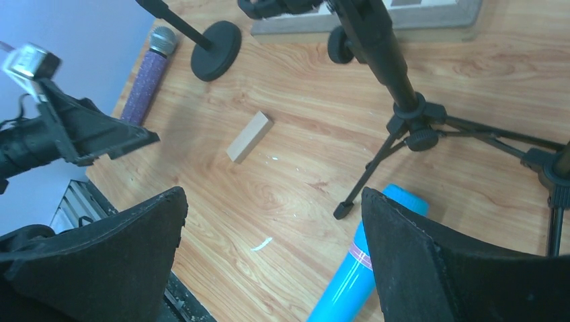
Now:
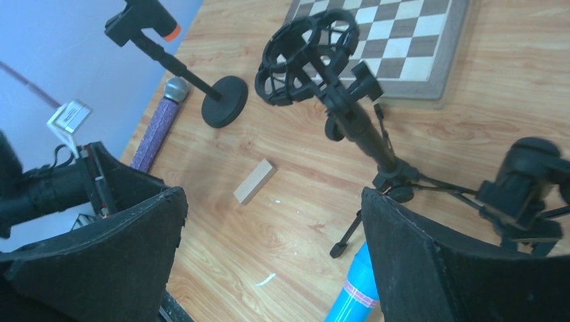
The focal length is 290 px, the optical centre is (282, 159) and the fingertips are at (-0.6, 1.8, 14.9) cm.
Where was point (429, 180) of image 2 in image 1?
[457, 122]
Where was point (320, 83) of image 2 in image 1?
out of view
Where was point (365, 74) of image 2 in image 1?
out of view
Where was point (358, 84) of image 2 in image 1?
out of view
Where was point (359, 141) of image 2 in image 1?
[373, 60]
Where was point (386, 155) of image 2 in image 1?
[406, 85]
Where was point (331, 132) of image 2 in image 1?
[337, 51]
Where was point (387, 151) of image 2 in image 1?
[407, 81]
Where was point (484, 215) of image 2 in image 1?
[528, 163]
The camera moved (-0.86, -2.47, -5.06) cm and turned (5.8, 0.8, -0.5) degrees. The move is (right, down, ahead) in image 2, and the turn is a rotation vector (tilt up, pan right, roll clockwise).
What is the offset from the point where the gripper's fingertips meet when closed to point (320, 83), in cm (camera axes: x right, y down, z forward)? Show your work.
Match in image 1: out of view, so can't triangulate
Depth ≈ 21.2 cm
Right of the camera = (x - centre x) · depth / focal length = (320 - 282) · 21.2 / 290 = 2.8 cm
Down from the camera = (y - centre y) · depth / focal length = (83 - 159) · 21.2 / 290 = -5.6 cm
From the fingertips = (right, down, depth) - fingertips = (2.8, -5.6, 21.2) - (-0.6, 1.8, 14.9) = (3.4, -7.4, 6.3) cm
Would closing now pinch that exact spot? no
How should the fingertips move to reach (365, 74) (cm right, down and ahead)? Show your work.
Match in image 1: out of view, so can't triangulate
Depth ≈ 16.9 cm
Right of the camera = (x - centre x) · depth / focal length = (365 - 282) · 16.9 / 290 = 4.8 cm
Down from the camera = (y - centre y) · depth / focal length = (74 - 159) · 16.9 / 290 = -5.0 cm
From the fingertips = (right, down, depth) - fingertips = (4.8, -5.0, 16.9) - (-0.6, 1.8, 14.9) = (5.4, -6.8, 2.0) cm
Would closing now pinch that exact spot? no
